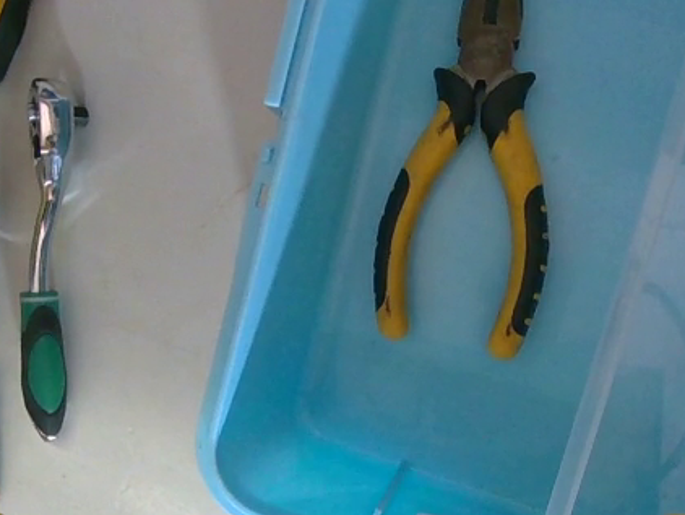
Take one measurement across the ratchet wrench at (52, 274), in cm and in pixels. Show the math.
Real size ≈ 15.1 cm
Edge pixels: (47, 439), (59, 82)
Size in the image = √((59 − 47)² + (439 − 82)²) = 357 px
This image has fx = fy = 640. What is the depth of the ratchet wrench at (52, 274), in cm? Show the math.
Distance = focal length × real size ÷ size in the image = 640 × 15.1 ÷ 357 = 27.1 cm
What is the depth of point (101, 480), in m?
0.283
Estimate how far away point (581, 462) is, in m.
0.135
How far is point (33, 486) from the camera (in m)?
0.293
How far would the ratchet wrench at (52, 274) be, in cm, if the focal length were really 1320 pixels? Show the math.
Distance = focal length × real size ÷ size in the image = 1320 × 15.1 ÷ 357 = 55.8 cm
